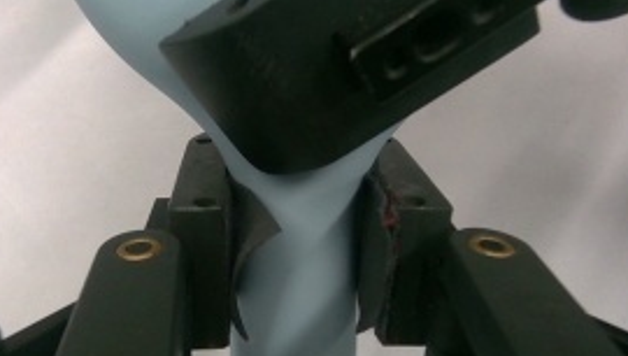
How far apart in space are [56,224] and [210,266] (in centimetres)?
10.9

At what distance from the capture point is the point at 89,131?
17.6 centimetres

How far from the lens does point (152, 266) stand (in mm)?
71

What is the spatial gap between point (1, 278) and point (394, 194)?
138 mm

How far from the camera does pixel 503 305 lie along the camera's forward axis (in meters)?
0.066

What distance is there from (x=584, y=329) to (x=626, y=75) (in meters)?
0.180

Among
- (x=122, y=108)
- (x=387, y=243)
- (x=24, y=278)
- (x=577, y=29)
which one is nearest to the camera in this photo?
(x=387, y=243)

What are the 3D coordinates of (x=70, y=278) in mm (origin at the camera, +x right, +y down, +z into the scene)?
(-80, 33, 157)

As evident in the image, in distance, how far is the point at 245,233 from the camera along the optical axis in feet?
0.302

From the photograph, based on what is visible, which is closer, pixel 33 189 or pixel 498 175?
pixel 33 189

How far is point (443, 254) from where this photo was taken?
8.2 cm

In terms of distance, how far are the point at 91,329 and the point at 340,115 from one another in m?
0.040

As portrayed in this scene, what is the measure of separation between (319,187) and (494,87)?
5.19 inches

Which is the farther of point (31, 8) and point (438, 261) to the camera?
point (31, 8)

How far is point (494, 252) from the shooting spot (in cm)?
8.2

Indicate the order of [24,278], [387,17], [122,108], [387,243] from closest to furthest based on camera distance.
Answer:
1. [387,17]
2. [387,243]
3. [24,278]
4. [122,108]

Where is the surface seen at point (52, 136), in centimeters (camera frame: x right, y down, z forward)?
(-9.4, -1.5, 17.4)

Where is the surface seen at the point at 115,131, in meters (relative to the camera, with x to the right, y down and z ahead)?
(-0.072, -0.017, 0.177)

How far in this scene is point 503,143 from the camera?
0.632ft

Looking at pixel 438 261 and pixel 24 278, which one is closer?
pixel 438 261

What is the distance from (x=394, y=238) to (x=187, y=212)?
0.109ft

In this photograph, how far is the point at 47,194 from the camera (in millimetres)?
166

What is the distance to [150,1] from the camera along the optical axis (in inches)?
2.70
